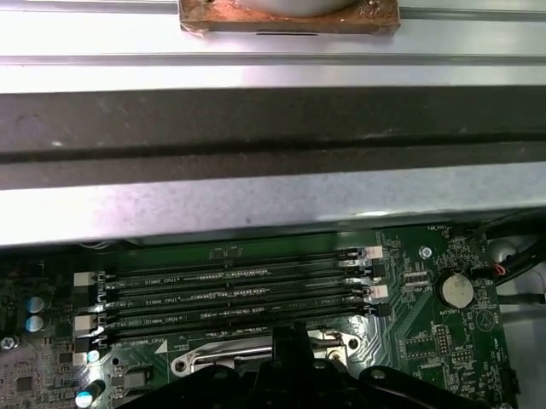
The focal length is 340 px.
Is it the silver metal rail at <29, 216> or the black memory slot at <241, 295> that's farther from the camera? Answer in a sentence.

Of the two, the silver metal rail at <29, 216> and the black memory slot at <241, 295>, the farther is the black memory slot.

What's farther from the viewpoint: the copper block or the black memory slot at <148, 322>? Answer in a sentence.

Looking at the copper block and the black memory slot at <148, 322>, the one further back is the copper block.

